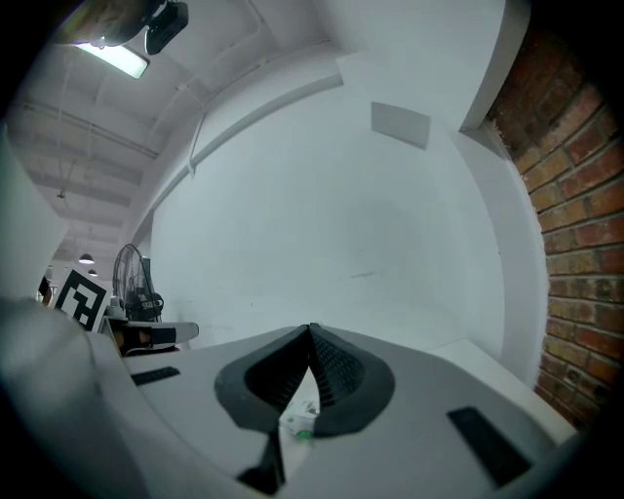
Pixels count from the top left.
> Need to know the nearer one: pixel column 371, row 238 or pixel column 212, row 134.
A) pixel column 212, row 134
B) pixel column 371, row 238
B
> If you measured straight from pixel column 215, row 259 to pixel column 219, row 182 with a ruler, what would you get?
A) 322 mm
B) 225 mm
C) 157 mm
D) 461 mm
D
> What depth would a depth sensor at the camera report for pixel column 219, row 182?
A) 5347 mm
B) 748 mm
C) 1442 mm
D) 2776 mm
B
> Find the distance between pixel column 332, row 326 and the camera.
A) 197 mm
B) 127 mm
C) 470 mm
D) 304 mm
C
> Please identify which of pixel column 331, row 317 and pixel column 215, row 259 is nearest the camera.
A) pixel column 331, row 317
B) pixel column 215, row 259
A
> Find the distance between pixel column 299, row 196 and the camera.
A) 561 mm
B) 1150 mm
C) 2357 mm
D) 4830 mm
A
